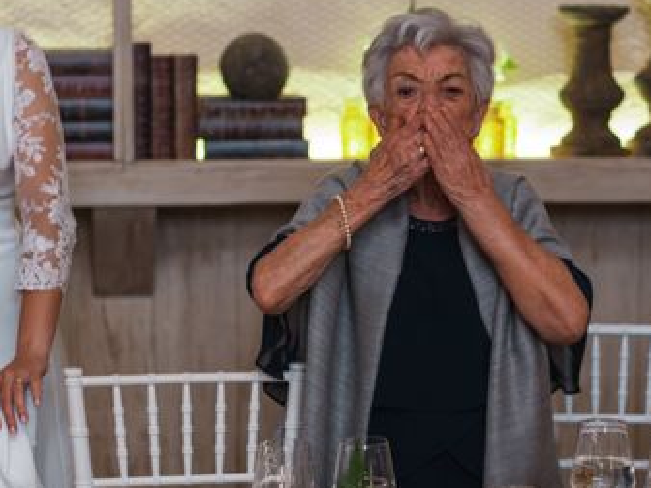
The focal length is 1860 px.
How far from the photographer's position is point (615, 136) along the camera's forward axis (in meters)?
3.72

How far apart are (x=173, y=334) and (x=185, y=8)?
0.65m

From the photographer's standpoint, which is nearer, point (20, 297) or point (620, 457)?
point (620, 457)

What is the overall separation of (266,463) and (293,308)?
0.98 metres

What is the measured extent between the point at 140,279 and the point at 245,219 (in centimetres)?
25

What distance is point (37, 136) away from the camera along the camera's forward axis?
2879mm

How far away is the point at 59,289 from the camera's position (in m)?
2.88

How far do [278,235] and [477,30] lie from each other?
1.40 feet

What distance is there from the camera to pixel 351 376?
2.72 metres

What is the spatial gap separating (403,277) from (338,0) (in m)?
1.16

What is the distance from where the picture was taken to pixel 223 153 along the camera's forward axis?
11.8 feet

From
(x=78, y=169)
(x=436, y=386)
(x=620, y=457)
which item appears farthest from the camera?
(x=78, y=169)

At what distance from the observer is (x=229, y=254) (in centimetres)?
375

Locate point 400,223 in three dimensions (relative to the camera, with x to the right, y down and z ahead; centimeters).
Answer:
(11, -3, 275)

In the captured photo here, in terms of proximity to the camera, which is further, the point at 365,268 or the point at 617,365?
the point at 617,365

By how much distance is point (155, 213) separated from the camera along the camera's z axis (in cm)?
366

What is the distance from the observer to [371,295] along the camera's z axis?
107 inches

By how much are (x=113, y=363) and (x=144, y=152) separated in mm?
458

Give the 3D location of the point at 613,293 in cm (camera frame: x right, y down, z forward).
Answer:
(60, 10, 387)

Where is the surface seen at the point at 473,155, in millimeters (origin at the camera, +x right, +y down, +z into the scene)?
(216, -129, 2701)

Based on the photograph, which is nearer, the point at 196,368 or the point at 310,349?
the point at 310,349

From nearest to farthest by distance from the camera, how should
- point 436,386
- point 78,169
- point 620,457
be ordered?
point 620,457, point 436,386, point 78,169

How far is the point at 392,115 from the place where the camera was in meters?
2.77
